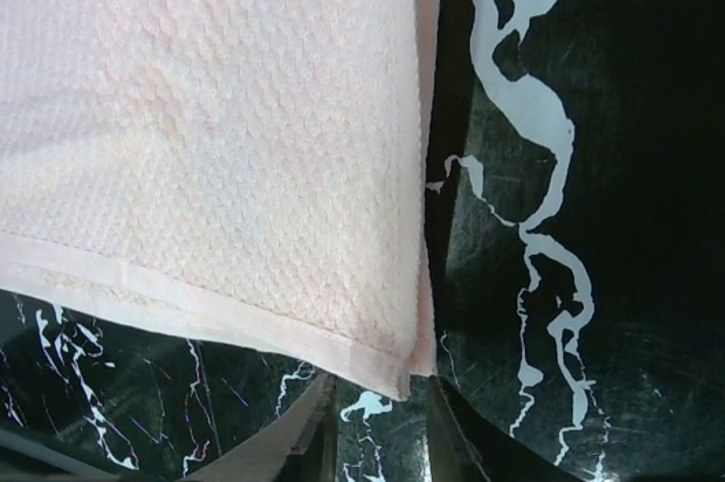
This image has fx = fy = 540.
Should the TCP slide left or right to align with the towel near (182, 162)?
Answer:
left
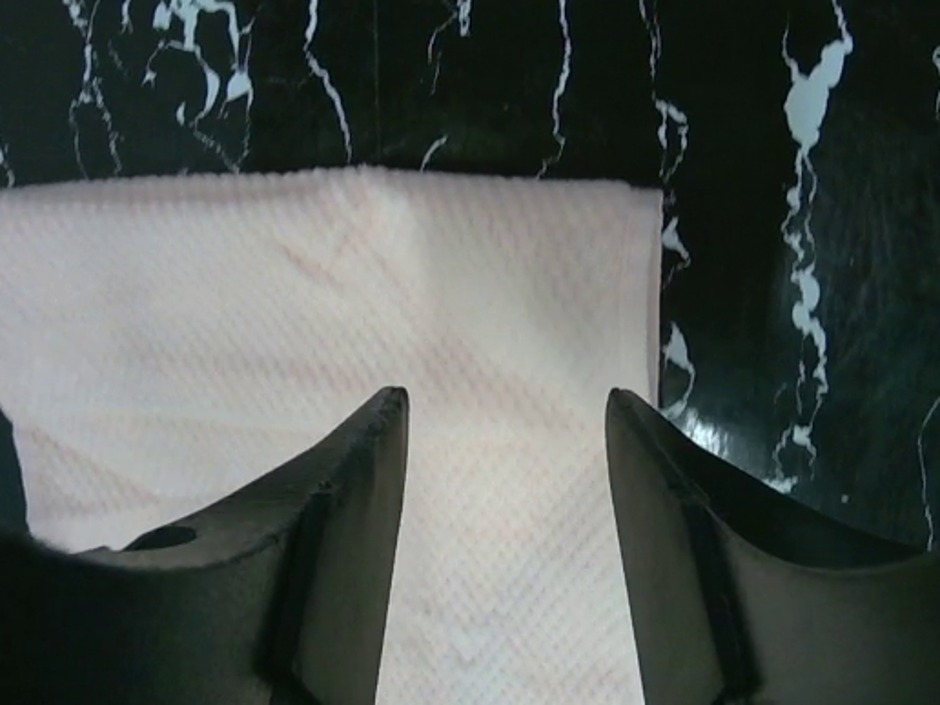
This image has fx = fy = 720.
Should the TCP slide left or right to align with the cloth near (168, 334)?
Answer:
left
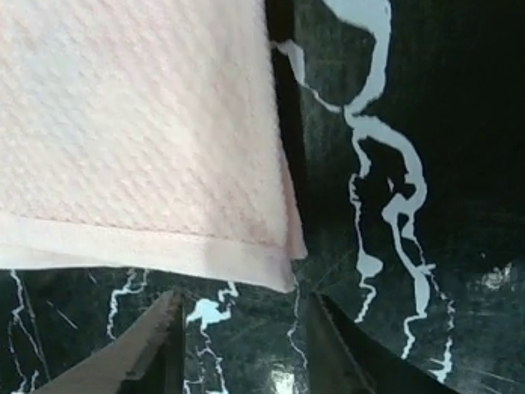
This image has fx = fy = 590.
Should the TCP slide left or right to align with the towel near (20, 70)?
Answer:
left
